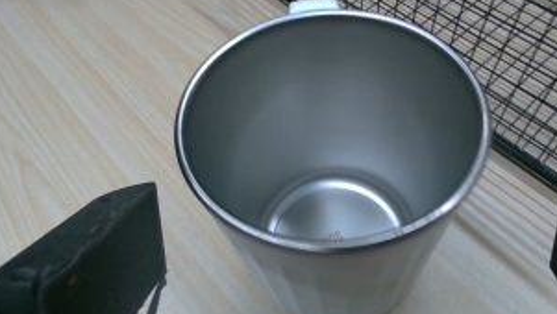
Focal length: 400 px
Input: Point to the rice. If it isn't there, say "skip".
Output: skip
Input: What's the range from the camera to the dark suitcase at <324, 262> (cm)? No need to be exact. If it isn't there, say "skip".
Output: skip
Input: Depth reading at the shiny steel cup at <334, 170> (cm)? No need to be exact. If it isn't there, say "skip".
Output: 20 centimeters.
